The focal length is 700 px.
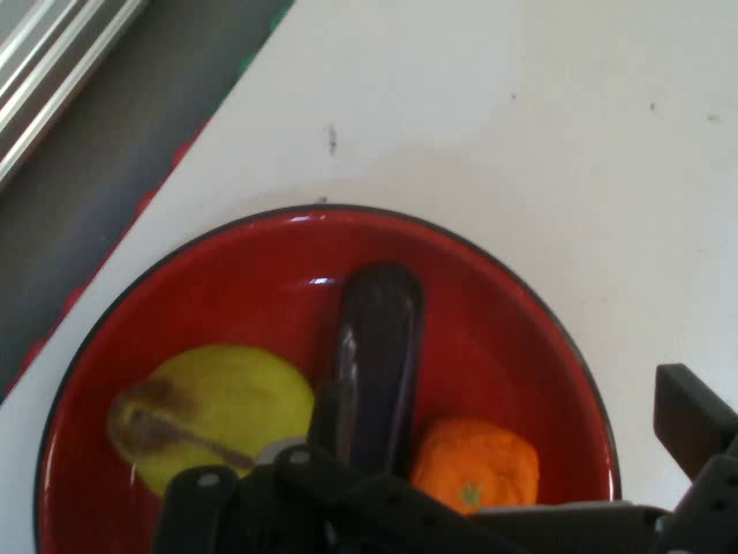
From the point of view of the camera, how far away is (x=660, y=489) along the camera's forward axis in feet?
1.037

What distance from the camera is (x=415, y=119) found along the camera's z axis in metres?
0.365

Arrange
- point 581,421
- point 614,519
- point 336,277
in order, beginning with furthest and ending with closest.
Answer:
point 336,277 → point 581,421 → point 614,519

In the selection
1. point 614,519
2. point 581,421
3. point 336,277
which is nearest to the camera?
point 614,519

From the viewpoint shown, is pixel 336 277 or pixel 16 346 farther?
pixel 16 346

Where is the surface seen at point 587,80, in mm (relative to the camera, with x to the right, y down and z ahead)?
(113, -102, 365)

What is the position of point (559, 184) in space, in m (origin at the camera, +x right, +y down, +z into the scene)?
(0.096, -0.046, 0.352)

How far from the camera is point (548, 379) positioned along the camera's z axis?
30.6cm

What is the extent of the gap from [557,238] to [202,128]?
19.4cm

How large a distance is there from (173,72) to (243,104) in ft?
0.281

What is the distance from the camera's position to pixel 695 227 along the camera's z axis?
0.343 meters

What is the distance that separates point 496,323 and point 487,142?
10.0 centimetres

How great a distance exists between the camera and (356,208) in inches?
12.59

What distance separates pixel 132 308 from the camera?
31.4 cm

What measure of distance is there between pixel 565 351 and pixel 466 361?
1.97 inches

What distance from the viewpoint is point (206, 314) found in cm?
33.7

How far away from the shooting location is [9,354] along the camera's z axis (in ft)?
1.305

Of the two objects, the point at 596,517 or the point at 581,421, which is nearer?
the point at 596,517

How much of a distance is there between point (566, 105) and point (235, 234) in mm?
182

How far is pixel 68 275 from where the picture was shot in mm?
418

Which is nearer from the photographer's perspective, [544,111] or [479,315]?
[479,315]

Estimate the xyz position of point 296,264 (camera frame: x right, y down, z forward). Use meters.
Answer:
(-0.035, -0.005, 0.336)

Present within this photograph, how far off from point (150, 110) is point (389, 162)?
169mm
